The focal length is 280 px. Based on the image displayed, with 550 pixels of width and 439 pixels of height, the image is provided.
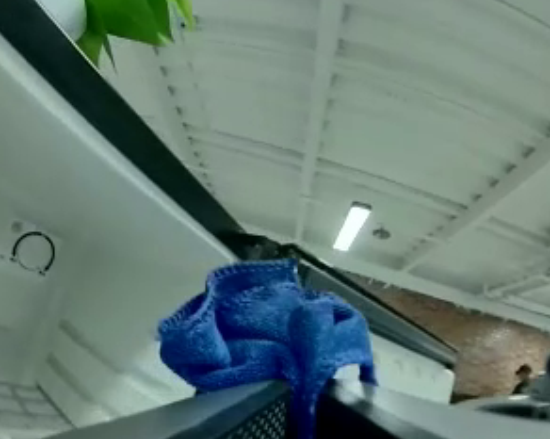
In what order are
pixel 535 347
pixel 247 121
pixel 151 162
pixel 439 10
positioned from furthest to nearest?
pixel 535 347 → pixel 247 121 → pixel 439 10 → pixel 151 162

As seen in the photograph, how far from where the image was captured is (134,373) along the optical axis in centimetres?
20.1

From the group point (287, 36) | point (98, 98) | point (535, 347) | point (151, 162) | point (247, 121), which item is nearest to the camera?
point (98, 98)

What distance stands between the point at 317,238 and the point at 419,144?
2454mm

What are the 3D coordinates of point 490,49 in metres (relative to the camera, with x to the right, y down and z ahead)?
(1.235, -1.017, 1.278)

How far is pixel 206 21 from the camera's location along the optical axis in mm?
1843

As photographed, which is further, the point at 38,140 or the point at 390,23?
the point at 390,23

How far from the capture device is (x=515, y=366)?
3258mm

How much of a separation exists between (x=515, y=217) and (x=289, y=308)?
3.151m

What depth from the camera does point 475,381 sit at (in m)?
3.341

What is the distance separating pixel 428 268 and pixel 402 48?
10.640 ft

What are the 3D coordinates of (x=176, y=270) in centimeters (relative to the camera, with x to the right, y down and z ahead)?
(-8.3, 4.2, 23.1)

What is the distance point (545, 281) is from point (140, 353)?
4316 mm

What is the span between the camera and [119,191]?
0.471 ft

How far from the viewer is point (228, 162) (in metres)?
3.461

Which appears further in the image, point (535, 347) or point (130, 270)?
point (535, 347)

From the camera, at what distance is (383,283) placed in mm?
4097

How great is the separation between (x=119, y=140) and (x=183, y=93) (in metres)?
2.872

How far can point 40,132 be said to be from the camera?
10.8 centimetres

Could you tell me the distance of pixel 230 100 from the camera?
98.78 inches

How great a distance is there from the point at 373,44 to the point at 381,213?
203.5 centimetres

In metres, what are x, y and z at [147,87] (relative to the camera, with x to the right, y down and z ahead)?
(-1.172, -1.217, 2.413)

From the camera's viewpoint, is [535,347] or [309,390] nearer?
[309,390]
